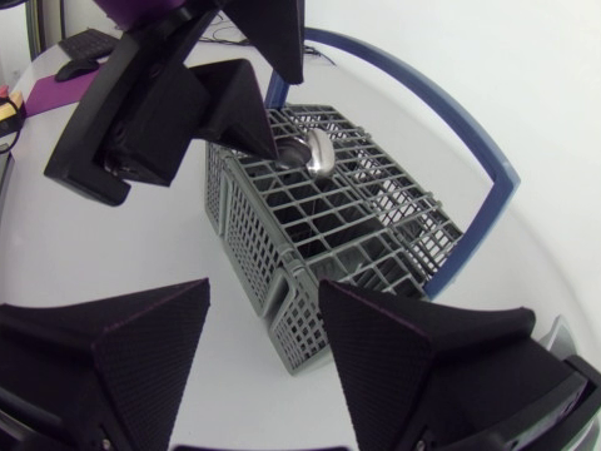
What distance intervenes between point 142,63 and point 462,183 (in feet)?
1.989

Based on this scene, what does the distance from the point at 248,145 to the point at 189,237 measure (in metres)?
0.199

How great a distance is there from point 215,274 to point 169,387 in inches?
7.63

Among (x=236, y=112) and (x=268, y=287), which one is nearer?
(x=236, y=112)

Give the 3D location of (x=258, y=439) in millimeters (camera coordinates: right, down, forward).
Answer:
(-27, 171, 178)

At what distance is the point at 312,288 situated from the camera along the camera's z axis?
15.1 cm

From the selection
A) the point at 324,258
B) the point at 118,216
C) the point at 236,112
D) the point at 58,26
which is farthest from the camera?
the point at 58,26

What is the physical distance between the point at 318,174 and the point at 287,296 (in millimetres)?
85

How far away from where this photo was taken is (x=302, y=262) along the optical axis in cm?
15.5

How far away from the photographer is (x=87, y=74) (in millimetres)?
475

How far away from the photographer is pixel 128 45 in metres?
0.062

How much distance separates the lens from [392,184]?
0.233 meters

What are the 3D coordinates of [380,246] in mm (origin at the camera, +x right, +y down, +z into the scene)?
(51, 13, 177)

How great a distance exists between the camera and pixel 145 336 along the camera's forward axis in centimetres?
6.2

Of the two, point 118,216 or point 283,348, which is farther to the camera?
point 118,216

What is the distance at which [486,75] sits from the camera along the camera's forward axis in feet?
1.593

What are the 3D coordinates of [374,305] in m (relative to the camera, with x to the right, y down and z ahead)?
(0.022, 0.023, 0.079)

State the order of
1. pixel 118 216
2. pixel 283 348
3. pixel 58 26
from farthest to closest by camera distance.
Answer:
1. pixel 58 26
2. pixel 118 216
3. pixel 283 348

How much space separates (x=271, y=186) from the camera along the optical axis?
19.1 centimetres

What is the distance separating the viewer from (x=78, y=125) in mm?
55

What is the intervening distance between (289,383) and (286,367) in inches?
0.60

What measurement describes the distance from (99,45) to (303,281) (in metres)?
0.925
